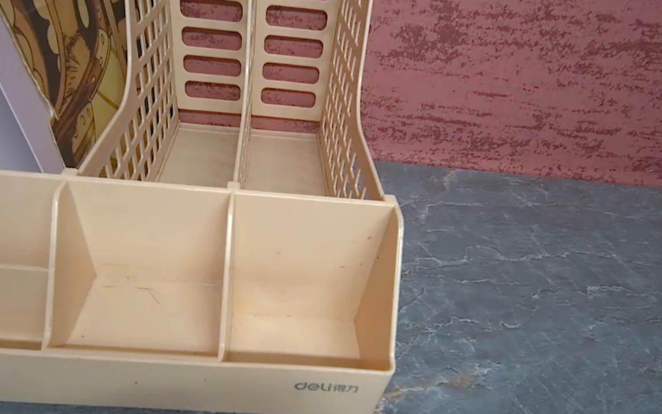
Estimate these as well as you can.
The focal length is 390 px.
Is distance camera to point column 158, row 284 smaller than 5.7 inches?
no

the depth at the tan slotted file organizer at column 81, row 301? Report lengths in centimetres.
About 19.0 centimetres from the camera.

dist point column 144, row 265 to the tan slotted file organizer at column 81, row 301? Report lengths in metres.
Estimated: 0.037 metres.

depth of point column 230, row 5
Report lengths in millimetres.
Maybe 378 millimetres.

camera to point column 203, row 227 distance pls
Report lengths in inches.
About 7.7 inches from the camera.

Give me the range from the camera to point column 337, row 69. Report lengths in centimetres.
It's about 37.8 centimetres away.

